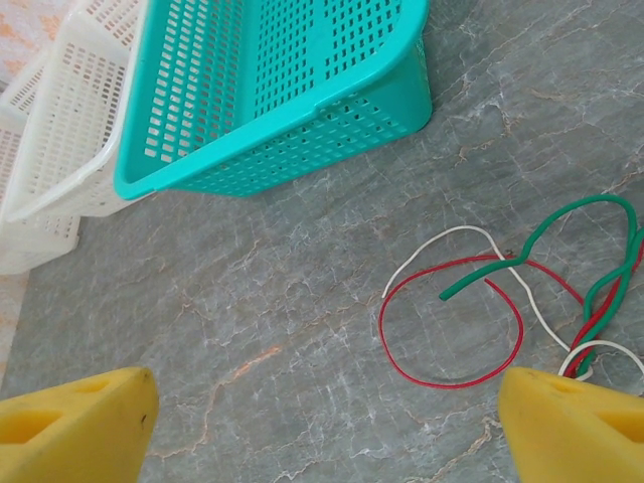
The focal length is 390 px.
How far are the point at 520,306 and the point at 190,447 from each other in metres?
0.282

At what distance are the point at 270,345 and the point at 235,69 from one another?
29.1 cm

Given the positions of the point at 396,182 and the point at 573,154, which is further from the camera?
the point at 396,182

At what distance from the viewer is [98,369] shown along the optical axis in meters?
0.444

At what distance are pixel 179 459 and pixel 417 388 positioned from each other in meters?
0.224

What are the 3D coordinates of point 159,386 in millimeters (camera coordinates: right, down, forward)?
(-158, 141, 371)

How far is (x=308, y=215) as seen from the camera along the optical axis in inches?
12.63

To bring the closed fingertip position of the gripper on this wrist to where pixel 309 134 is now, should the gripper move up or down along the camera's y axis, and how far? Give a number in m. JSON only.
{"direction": "up", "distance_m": 0.101}

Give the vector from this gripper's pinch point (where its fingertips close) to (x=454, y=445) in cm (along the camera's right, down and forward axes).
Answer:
(6.9, 7.7, 11.7)

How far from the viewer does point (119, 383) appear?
0.080m

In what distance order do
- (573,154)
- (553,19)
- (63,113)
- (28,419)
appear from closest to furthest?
(28,419)
(573,154)
(553,19)
(63,113)

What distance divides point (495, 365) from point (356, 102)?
162mm

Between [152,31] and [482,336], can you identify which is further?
[152,31]

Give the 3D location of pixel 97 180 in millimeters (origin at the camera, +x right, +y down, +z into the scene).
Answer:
(-220, -55, 376)

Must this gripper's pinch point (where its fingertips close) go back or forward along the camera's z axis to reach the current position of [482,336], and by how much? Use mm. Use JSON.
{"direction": "forward", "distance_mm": 125}

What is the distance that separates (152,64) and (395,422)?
1.151 feet

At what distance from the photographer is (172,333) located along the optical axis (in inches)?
15.06

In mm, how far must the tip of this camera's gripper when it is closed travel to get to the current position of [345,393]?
177

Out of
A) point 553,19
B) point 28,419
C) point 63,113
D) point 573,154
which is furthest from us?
point 63,113

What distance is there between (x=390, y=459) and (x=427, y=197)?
0.163 meters

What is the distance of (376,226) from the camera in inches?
10.98

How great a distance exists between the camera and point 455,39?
11.22 inches

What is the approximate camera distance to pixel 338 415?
0.839ft

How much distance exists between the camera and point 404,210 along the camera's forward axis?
0.885 ft

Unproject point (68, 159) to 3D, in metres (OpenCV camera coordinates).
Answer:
(-0.347, -0.106, 0.525)

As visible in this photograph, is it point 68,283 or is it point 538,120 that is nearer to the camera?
point 538,120

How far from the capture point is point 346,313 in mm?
274
